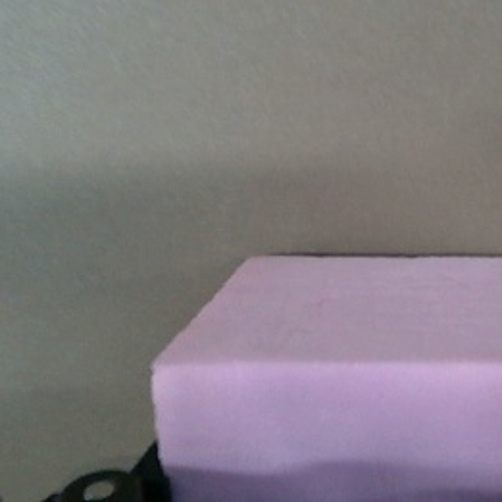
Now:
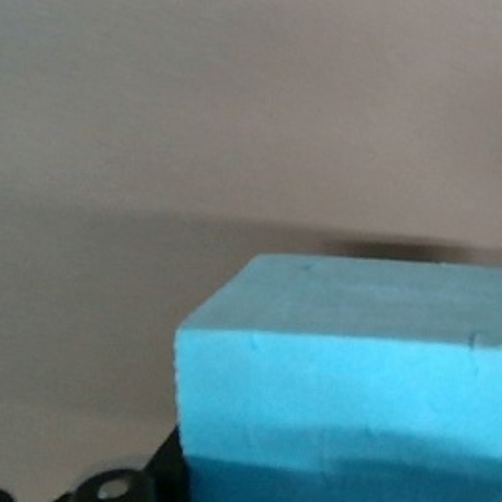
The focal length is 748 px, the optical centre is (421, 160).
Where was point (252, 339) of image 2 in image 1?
moved
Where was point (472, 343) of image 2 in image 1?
moved
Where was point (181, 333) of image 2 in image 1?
moved
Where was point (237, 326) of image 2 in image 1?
moved
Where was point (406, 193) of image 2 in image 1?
out of view
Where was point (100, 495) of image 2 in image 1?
on the gripper
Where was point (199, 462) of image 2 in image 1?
on the gripper
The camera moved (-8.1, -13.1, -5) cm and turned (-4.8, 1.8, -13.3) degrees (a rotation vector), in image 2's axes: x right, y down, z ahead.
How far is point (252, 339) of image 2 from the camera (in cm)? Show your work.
Same point in image 1: it moved, so can't triangulate
Estimated depth ≈ 12.5 cm
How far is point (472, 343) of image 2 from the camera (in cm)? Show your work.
Same point in image 1: it moved, so can't triangulate
Estimated depth ≈ 12.9 cm
